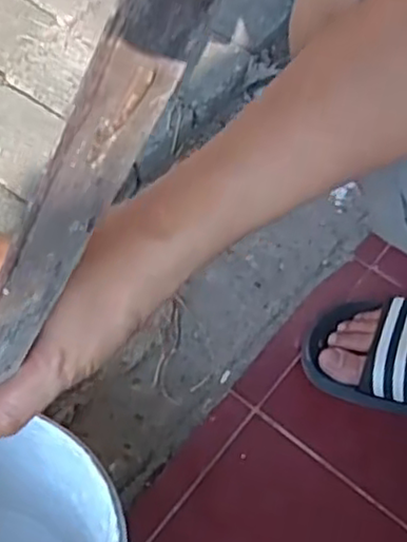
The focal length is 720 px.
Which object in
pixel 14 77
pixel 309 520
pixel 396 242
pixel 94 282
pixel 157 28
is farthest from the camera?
pixel 14 77

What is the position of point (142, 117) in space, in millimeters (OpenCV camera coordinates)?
(-17, -44, 204)

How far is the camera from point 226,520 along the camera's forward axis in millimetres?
632

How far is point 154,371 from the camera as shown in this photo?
69.3 centimetres

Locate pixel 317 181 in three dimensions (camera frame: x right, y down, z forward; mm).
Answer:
(52, -41, 330)

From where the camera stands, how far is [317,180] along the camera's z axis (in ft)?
1.079

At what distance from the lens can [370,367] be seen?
0.668 meters

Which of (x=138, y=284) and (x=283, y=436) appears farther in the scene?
(x=283, y=436)

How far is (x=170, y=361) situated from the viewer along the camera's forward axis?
702 mm

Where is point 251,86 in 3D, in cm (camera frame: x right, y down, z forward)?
(5.8, -22.4, 87.1)

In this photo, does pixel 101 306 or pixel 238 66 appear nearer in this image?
pixel 101 306

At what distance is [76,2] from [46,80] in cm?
14.1

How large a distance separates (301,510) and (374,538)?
6.6 centimetres

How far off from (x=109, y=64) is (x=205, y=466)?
52.7 centimetres

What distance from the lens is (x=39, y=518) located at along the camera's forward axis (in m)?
0.570

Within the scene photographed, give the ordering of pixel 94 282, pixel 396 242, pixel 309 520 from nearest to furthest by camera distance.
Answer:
pixel 94 282 < pixel 396 242 < pixel 309 520

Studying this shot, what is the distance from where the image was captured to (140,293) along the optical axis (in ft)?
1.045

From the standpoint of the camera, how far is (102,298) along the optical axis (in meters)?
0.313

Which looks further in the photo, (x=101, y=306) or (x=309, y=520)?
(x=309, y=520)

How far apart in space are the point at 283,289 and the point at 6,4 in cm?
51.3

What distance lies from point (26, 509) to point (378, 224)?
13.85 inches

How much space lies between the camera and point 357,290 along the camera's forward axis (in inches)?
29.75

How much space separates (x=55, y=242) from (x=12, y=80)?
672 millimetres
